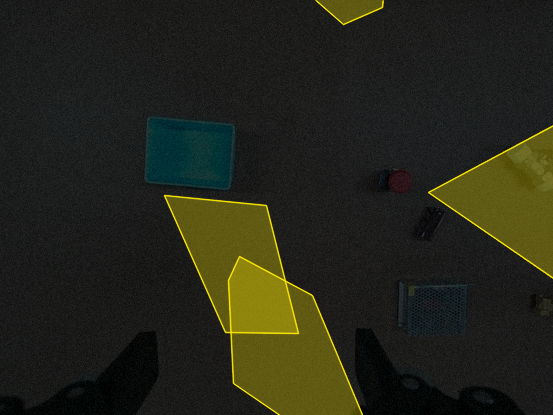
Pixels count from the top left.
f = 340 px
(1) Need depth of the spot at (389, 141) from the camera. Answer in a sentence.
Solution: From where the picture was taken, the spot at (389, 141) is about 0.608 metres away.
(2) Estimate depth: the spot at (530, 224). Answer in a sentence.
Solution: The camera sees the spot at (530, 224) at a depth of 0.625 metres.
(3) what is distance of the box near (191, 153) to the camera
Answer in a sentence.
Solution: The distance between the lens and the box near (191, 153) is 0.613 metres.
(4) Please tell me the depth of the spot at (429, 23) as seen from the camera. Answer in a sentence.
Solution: Looking through the camera, the spot at (429, 23) is about 0.579 metres away.
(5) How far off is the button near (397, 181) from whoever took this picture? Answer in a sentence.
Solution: From the viewpoint of this photo, the button near (397, 181) is 0.542 metres away.
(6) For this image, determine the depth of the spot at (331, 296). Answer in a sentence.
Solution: The spot at (331, 296) appears at a camera distance of 0.646 metres.
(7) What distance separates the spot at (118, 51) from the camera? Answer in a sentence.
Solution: The camera depth at the spot at (118, 51) is 0.589 metres.
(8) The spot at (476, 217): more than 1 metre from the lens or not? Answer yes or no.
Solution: no
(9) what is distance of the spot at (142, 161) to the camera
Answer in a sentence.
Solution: The camera sees the spot at (142, 161) at a depth of 0.615 metres.
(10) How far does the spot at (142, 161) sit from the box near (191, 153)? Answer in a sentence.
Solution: The distance of the box near (191, 153) from the spot at (142, 161) is about 0.093 metres.
